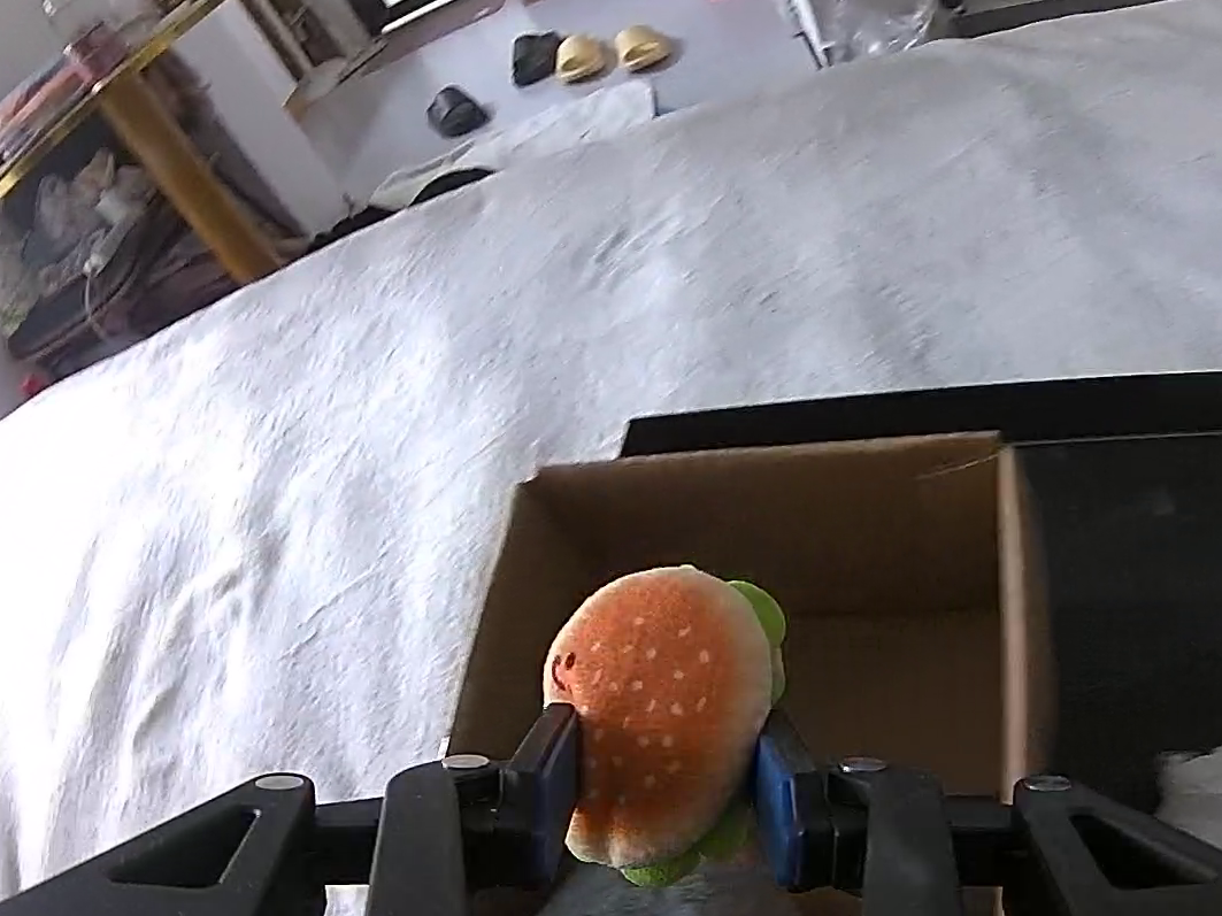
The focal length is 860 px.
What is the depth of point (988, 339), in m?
0.352
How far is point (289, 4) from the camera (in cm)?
234.3
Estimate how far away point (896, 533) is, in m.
0.235
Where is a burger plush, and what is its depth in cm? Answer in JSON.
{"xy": [666, 661], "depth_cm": 13.3}
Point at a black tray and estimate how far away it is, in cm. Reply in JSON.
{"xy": [1208, 510], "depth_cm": 25.8}
